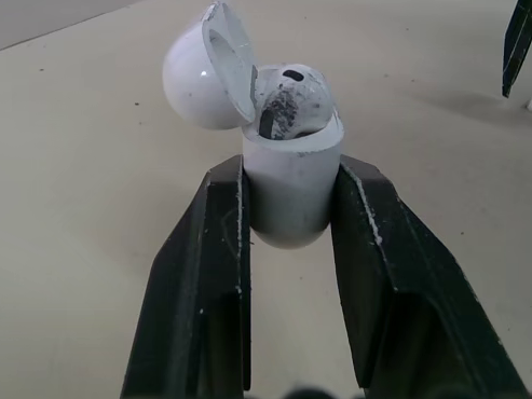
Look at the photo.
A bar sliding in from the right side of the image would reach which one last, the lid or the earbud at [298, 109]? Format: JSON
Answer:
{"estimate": "the lid"}
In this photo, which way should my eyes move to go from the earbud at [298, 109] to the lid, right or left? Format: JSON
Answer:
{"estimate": "left"}
